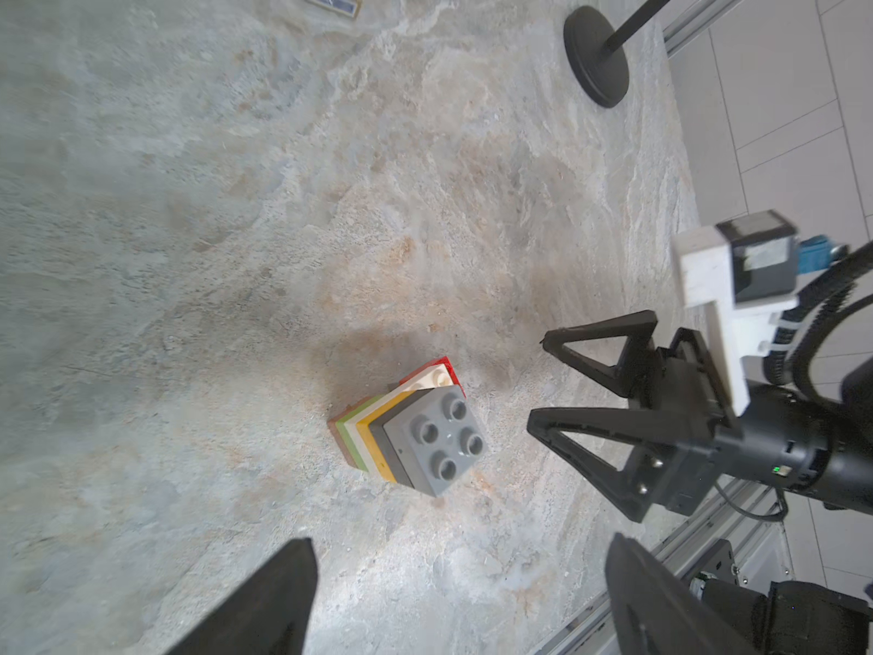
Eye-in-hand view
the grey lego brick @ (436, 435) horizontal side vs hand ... left
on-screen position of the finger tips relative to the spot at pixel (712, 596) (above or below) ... above
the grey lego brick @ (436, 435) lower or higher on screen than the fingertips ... higher
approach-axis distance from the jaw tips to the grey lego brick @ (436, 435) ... 5 cm
